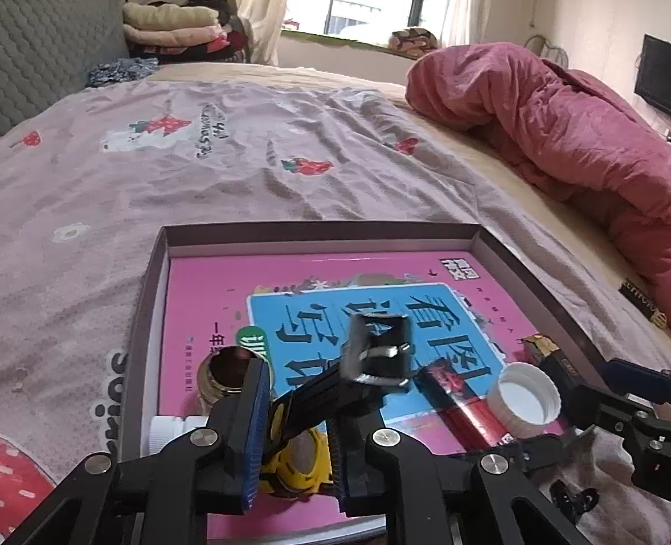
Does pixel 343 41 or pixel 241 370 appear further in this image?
pixel 343 41

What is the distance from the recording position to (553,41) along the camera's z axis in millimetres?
2225

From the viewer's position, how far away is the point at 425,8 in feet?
9.35

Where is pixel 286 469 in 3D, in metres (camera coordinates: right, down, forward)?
(-0.018, 0.077, 0.122)

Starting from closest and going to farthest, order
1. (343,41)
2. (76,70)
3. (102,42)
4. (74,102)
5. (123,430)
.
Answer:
(123,430), (74,102), (76,70), (102,42), (343,41)

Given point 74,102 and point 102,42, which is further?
point 102,42

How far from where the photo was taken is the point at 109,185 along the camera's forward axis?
0.33 m

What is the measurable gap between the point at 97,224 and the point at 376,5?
3.80m

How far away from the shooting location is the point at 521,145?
734 millimetres

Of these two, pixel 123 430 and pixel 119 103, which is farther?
pixel 119 103

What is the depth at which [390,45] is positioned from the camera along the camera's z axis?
8.299ft

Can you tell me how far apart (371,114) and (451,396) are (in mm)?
689

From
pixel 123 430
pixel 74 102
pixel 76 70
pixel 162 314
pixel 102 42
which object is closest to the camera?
pixel 123 430

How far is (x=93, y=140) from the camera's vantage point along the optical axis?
426mm

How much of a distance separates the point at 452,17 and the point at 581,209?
9.235 ft

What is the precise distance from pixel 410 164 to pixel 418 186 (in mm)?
81

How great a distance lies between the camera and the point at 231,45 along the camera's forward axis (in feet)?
5.05

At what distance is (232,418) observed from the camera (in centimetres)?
8.1

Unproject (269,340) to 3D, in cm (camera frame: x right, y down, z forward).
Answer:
(-4.1, 4.3, 21.5)

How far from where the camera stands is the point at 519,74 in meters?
0.68

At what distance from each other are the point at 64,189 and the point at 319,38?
278.7 cm

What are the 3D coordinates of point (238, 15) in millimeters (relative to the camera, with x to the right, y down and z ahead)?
(-631, -1844, 1951)

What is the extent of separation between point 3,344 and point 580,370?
0.42 metres
